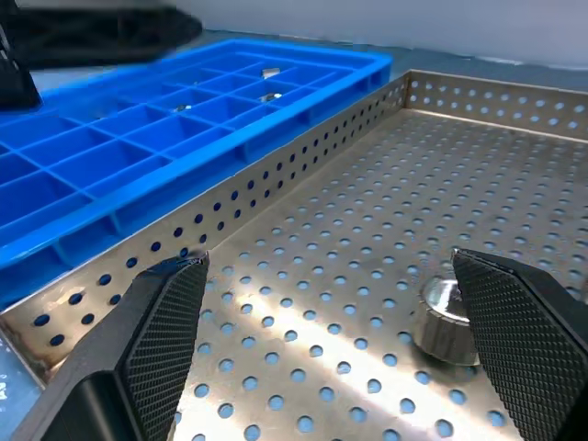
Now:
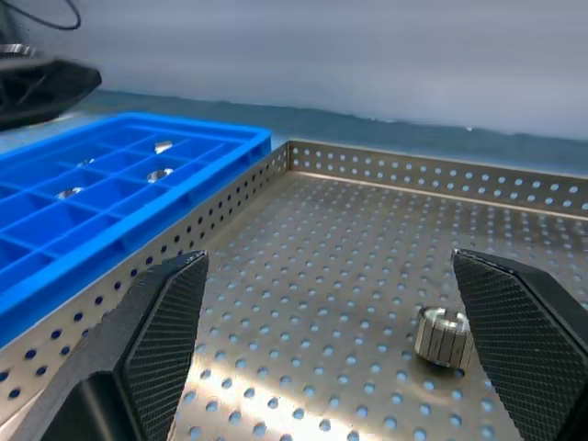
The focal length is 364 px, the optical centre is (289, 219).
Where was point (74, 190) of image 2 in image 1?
[186, 107]
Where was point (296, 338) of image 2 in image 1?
[422, 271]
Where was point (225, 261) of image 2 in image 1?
[338, 188]
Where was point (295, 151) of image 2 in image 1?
[414, 84]
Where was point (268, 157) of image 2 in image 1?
[385, 88]
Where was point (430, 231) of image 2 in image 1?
[582, 181]
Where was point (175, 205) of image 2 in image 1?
[292, 122]
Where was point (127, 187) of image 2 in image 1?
[237, 108]
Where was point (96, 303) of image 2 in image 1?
[216, 207]
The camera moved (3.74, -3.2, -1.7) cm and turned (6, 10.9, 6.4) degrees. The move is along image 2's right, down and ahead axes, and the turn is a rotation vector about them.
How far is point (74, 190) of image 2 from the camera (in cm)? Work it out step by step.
Same point in image 1: (186, 107)
Lens distortion: small
With the camera's turn undone = (186, 107) rotated by (-6, -10.9, -6.4) degrees = (99, 157)
Disparity in y = 157 - 190 = -33 px
Pixels from centre = 157 - 219 = -62 px
Depth = (focal length * move down - pixels from centre * move ahead) / disparity = (364 * (-3.2) - (-62) * (-1.7)) / (-33) = (-1164.8 - 105.4) / (-33) = -1270.2 / (-33) = 38.5 cm
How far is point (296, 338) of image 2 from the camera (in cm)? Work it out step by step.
Same point in image 1: (422, 271)
Lens distortion: small
With the camera's turn undone = (422, 271) rotated by (-6, -10.9, -6.4) degrees = (356, 296)
Disparity in x = 356 - 296 = 60 px
Pixels from centre = 356 - 289 = 67 px
Depth = (focal length * move right - pixels from centre * move ahead) / disparity = (364 * 3.74 - 67 * (-1.7)) / 60 = (1361.36 - (-113.9)) / 60 = 1475.26 / 60 = 24.6 cm
